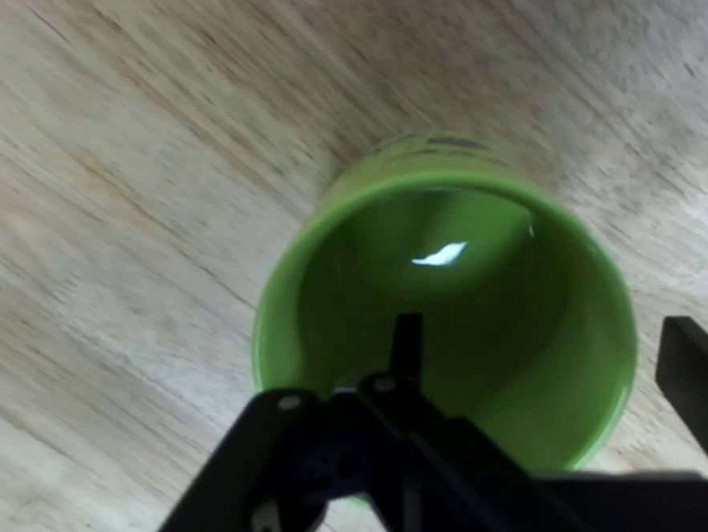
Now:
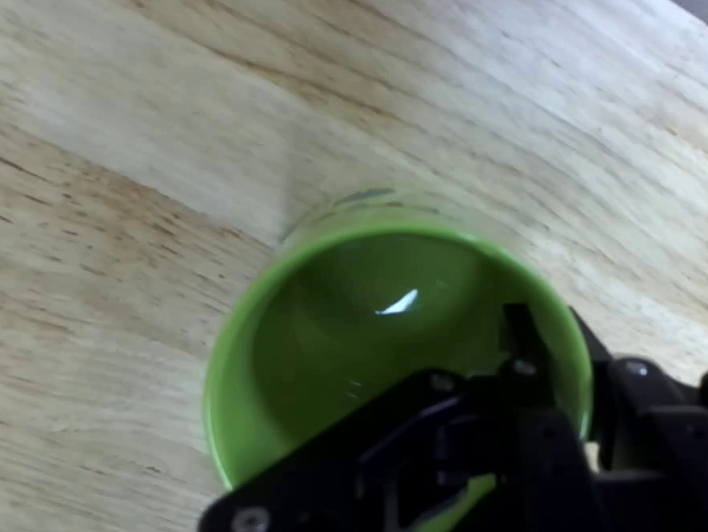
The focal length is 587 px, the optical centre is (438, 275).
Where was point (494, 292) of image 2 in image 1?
moved
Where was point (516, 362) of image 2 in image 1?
on the gripper
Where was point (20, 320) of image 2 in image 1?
[648, 173]
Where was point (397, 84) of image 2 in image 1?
out of view
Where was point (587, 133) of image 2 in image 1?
out of view
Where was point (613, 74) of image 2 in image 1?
out of view
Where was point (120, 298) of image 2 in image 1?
out of view
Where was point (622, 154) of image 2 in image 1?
out of view
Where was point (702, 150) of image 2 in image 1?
out of view
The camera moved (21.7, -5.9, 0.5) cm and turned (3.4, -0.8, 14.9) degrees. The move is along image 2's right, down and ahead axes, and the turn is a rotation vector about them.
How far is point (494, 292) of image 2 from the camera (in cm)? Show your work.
In image 1: it moved, so can't triangulate
Depth by eye ≈ 20.4 cm
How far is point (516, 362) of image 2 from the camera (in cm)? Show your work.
In image 1: it moves with the camera, so can't triangulate
Depth by eye ≈ 12.9 cm
